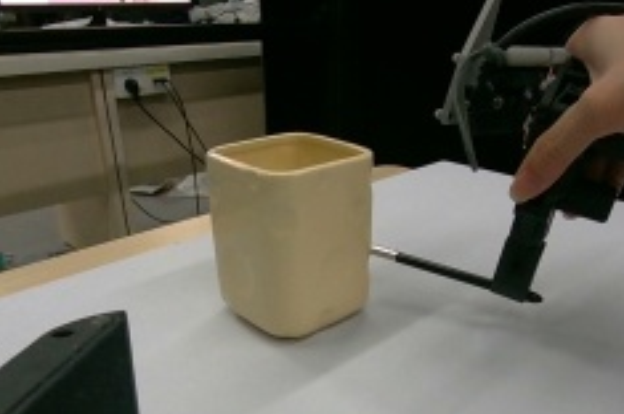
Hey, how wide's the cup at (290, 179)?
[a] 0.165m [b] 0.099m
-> b
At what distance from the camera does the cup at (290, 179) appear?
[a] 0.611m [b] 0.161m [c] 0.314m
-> c
